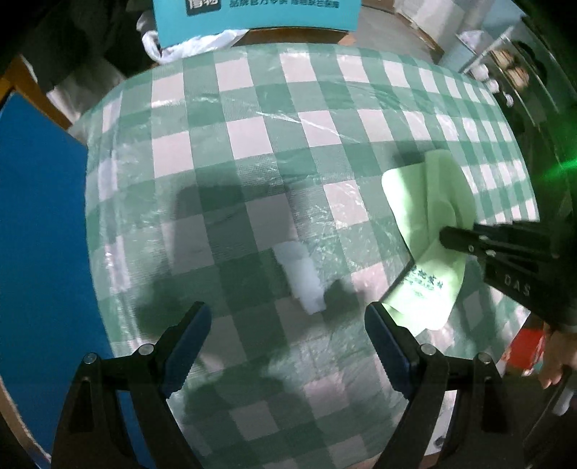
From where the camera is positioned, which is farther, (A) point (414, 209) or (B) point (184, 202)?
(A) point (414, 209)

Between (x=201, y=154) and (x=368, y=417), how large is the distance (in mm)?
251

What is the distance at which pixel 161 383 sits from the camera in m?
0.06

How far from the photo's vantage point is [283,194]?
0.15 m

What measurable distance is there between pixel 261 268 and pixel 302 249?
0.102ft

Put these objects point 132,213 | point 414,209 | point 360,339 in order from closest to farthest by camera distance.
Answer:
point 132,213, point 360,339, point 414,209

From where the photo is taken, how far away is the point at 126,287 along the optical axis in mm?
118

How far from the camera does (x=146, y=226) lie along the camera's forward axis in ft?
0.41

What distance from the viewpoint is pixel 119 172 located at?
123mm

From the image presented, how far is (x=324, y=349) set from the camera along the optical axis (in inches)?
5.80

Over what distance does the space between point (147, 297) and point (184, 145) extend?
110 mm

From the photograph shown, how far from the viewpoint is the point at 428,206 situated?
0.554 ft

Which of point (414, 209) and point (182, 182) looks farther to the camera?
point (414, 209)

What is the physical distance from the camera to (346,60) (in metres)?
0.16

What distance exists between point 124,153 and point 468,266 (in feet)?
1.10

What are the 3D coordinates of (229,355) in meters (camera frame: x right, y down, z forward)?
(-0.038, 0.075, 0.131)

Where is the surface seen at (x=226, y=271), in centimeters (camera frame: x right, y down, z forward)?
(-3.9, 1.9, 14.0)
